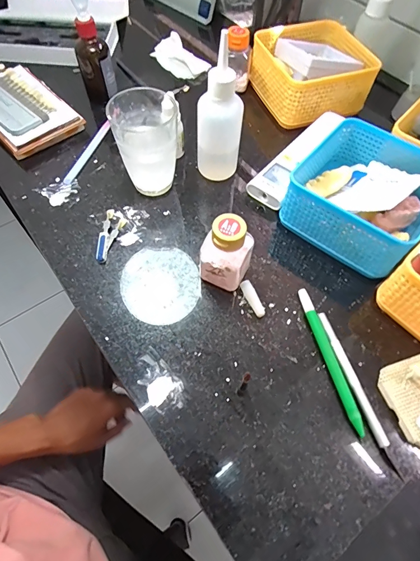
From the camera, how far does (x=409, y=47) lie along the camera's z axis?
54.1cm

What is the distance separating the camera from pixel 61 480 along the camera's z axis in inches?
18.39

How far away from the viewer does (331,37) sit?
499 mm

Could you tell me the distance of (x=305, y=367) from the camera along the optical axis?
0.30 meters

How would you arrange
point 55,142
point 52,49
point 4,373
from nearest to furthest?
point 55,142
point 52,49
point 4,373

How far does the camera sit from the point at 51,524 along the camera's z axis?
0.39 m

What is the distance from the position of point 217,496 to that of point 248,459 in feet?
0.11

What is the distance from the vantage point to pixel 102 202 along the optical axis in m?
0.39

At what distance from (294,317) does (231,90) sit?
225 mm

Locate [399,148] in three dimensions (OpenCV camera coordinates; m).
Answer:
(0.205, -0.142, 0.369)

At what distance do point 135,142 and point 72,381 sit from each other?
1.346 feet

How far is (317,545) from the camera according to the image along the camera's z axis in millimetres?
236

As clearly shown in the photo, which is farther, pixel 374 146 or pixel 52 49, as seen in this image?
pixel 52 49

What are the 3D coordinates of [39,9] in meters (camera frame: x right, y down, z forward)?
(-0.299, -0.476, 0.599)

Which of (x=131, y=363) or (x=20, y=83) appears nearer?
(x=131, y=363)

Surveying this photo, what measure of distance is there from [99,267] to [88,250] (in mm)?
24

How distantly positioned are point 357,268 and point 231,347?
0.501ft

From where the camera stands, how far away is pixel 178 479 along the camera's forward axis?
90.6 cm

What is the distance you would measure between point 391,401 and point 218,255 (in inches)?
7.43

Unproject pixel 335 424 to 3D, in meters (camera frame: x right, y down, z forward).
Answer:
(0.101, 0.117, 0.276)

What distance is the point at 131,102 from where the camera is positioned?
1.126 ft

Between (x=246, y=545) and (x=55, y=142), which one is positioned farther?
(x=55, y=142)

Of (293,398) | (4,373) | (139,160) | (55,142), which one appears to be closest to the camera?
(293,398)
